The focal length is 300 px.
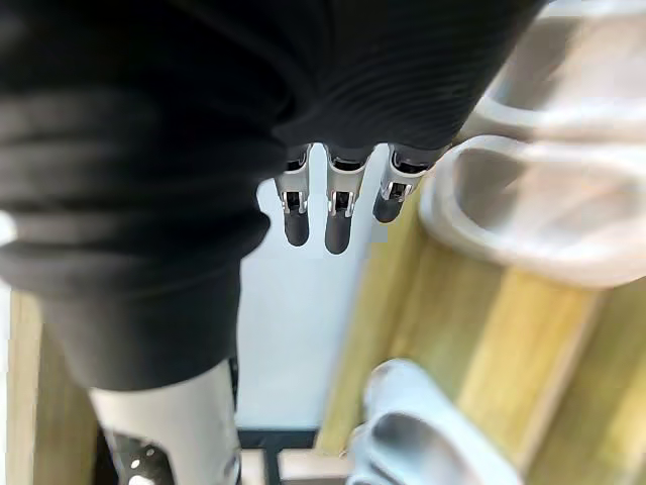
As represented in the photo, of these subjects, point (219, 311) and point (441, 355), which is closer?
point (219, 311)

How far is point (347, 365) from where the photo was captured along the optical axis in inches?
17.94

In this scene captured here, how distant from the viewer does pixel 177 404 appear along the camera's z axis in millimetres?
55

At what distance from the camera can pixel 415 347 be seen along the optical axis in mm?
401

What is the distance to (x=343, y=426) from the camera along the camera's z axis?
0.48m

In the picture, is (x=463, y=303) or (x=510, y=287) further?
(x=463, y=303)

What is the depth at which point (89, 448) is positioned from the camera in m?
0.21

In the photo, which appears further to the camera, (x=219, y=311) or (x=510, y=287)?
(x=510, y=287)

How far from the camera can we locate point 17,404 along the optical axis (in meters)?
0.16

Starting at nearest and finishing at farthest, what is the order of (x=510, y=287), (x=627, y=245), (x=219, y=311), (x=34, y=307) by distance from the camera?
(x=219, y=311) → (x=34, y=307) → (x=627, y=245) → (x=510, y=287)

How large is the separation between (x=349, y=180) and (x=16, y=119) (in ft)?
0.34

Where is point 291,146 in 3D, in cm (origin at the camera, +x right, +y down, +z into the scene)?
(-0.6, -2.5, 7.2)

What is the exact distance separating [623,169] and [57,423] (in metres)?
0.37

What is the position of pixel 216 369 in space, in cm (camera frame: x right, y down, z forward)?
(-1.9, 2.2, 5.9)

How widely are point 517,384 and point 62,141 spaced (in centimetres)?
32.8

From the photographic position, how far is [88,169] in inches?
1.51

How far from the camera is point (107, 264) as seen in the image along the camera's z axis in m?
0.04

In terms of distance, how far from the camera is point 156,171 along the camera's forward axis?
4.1 centimetres

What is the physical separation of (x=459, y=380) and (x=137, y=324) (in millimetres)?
347

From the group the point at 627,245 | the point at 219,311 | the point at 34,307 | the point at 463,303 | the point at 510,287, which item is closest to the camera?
the point at 219,311

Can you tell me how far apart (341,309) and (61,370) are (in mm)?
330

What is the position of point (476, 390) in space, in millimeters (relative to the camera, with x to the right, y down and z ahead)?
(158, 133, 299)
